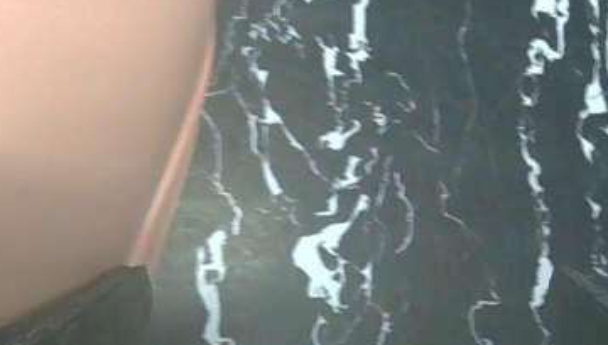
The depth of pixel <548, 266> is 15.3 inches.
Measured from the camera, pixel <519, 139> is 15.5 inches away.
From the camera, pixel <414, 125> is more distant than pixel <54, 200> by 10.4 inches.
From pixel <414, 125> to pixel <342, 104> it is 1.6 inches.
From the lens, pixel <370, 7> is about 15.0 inches away.
